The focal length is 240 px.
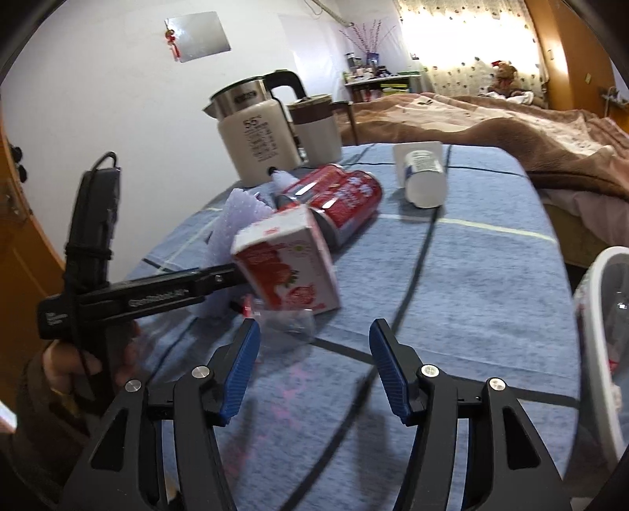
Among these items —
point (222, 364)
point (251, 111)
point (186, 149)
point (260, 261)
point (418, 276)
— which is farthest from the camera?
point (186, 149)

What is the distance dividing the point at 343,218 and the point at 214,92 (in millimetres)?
1475

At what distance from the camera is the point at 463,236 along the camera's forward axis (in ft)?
0.62

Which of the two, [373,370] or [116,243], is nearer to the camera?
[373,370]

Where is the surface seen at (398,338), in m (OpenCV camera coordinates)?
(0.054, 0.047, 0.141)

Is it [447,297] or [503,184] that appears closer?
[447,297]

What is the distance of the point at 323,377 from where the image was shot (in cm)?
13.7

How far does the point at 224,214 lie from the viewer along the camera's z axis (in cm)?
18.6

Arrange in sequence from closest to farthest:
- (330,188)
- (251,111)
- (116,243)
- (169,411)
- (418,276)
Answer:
(169,411), (418,276), (330,188), (251,111), (116,243)

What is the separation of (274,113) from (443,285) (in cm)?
42.3

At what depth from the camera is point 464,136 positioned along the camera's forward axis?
445mm

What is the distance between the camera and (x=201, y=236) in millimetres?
348

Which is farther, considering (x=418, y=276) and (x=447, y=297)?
(x=418, y=276)

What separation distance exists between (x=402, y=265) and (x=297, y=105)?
0.34 m

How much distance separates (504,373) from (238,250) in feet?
0.58

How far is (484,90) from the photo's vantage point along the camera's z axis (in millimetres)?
1448

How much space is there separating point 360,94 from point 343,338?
271.9 centimetres

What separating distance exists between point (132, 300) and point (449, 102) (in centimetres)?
167.4

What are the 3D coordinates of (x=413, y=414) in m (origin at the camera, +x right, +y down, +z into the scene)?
(0.032, 0.048, 0.062)

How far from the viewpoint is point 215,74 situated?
1.05 m

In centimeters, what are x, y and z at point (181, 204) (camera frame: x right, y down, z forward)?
(-72.2, -33.3, 116.0)

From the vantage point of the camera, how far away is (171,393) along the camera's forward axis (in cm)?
6.7

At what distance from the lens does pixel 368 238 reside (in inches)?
8.93
